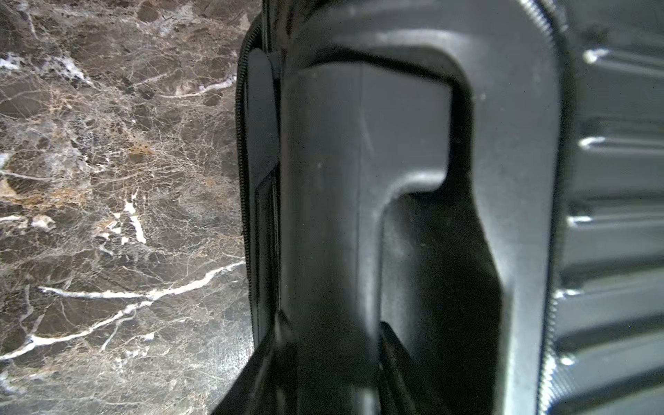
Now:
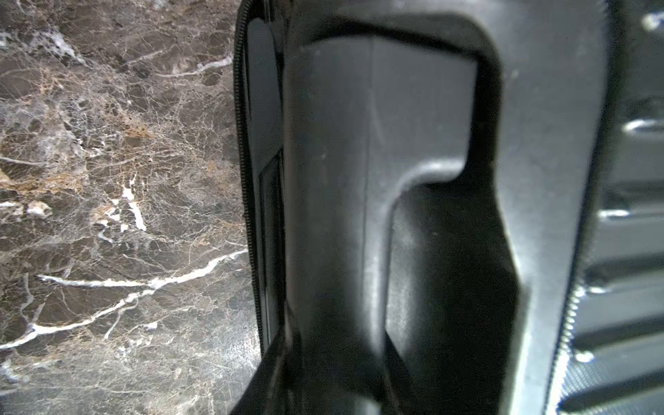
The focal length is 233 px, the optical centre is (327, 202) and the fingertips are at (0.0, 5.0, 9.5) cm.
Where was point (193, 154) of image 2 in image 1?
[193, 170]
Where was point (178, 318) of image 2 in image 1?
[175, 329]
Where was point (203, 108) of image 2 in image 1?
[203, 127]
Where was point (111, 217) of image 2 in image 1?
[113, 230]
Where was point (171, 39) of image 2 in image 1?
[174, 63]
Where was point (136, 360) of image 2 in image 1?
[132, 372]
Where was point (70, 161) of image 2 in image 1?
[75, 177]
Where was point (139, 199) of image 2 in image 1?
[140, 213]
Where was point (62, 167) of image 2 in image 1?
[67, 183]
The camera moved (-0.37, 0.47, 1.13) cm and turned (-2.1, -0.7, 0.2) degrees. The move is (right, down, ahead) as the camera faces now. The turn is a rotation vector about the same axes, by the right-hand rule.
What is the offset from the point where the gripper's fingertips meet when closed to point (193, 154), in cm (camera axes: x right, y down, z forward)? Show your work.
Same point in image 1: (193, 170)
Lens distortion: small
Without the rotation = (193, 170) rotated by (2.1, 0.7, -0.2) degrees = (196, 162)
Disparity in y = 162 - 154 = 8 px, too small to triangulate
Estimated depth: about 22.1 cm
Right of the camera: about -12.7 cm
Down from the camera: about -4.2 cm
From the fingertips = (right, down, depth) - fingertips = (-12.7, -4.2, 22.1) - (0.0, 5.0, 9.5) = (-12.7, -9.2, 12.6) cm
Between the fingers? no
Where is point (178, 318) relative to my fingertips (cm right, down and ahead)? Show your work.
Same point in image 1: (175, 329)
Lens distortion: small
Without the rotation = (175, 329) rotated by (2.1, 0.7, -0.2) degrees = (182, 318)
Disparity in x = 182 - 178 = 4 px, too small to triangulate
Estimated depth: about 23.4 cm
Right of the camera: about -14.9 cm
Down from the camera: about 11.0 cm
From the fingertips = (right, down, depth) - fingertips = (-14.9, 11.0, 23.4) - (0.0, 5.0, 9.5) = (-14.9, 6.0, 13.9) cm
Between the fingers? no
